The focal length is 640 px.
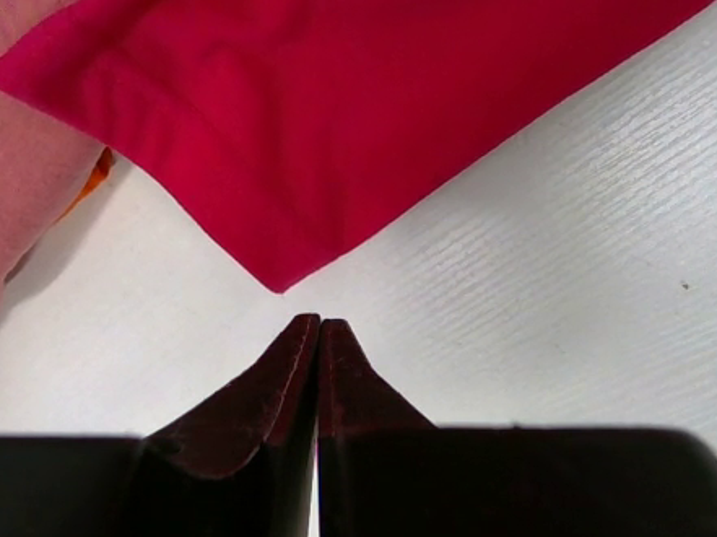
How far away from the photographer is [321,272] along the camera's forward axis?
202 mm

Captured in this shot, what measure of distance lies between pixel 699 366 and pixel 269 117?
0.14m

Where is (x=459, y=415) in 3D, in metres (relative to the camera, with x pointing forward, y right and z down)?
(0.213, 0.033, 0.049)

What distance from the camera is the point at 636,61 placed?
0.510 feet

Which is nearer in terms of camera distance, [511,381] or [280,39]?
[280,39]

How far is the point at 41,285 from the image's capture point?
0.23m

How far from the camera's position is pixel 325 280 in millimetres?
203

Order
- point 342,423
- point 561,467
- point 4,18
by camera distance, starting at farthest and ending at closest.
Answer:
point 4,18 > point 342,423 > point 561,467

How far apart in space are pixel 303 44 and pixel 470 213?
0.07 m

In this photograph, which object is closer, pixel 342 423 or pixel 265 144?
pixel 342 423

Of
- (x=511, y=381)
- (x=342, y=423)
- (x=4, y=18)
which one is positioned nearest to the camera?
(x=342, y=423)

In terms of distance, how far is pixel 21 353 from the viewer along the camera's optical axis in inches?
9.82

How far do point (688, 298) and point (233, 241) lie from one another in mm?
127

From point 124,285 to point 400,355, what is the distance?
0.328ft

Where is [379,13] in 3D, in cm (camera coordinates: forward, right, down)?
(15.2, 0.5, -6.2)

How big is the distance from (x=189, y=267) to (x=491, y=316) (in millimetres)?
100

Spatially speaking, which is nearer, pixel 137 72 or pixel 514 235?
pixel 137 72

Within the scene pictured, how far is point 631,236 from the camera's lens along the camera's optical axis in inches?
6.85

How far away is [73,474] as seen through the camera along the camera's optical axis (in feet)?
0.11

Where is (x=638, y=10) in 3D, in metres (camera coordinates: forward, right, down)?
(0.147, 0.065, -0.060)

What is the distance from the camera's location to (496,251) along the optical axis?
18.5 cm

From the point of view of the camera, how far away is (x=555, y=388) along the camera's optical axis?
20.0 centimetres
